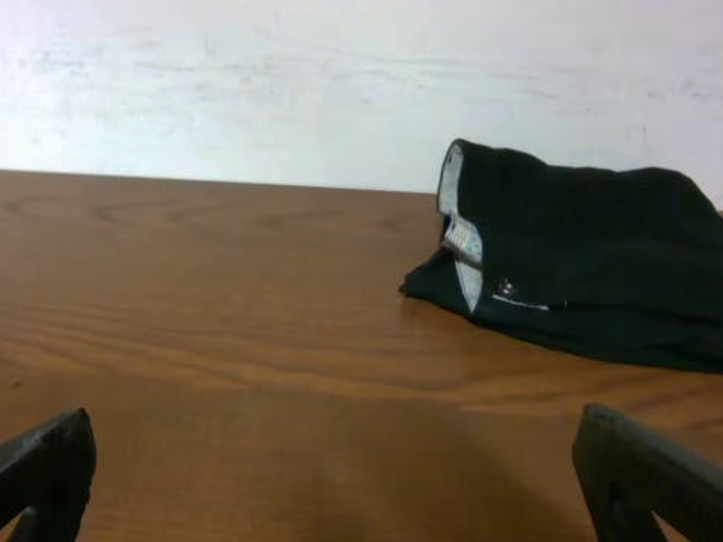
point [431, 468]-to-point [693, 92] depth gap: 0.259 m
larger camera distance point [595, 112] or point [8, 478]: Point [595, 112]
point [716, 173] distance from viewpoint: 0.590 m
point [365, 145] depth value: 0.593 m
